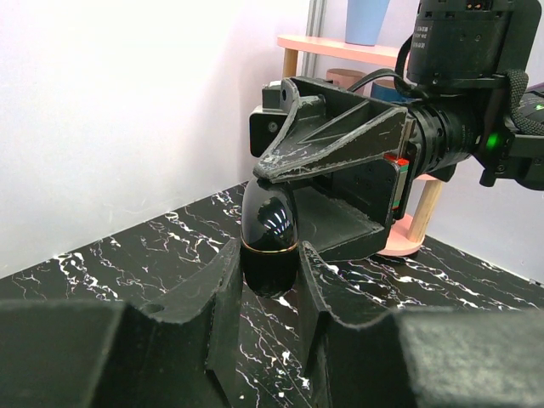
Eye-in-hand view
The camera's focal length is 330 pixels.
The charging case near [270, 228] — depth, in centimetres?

approximately 12.1 cm

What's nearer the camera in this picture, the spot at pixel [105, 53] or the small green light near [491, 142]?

the small green light near [491, 142]

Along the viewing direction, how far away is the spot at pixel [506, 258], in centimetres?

approximately 72.2 cm

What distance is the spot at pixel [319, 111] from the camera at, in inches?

approximately 8.0 in

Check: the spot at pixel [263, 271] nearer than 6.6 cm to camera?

no

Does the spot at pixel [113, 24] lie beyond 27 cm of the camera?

yes

